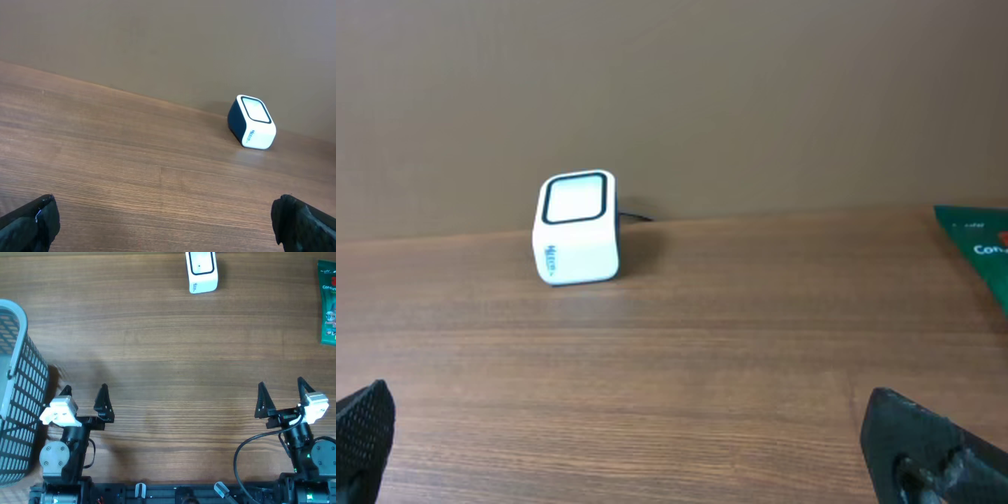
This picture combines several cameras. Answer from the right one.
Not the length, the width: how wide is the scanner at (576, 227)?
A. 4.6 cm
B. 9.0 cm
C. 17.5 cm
B
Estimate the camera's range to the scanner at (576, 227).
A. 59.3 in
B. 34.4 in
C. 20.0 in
C
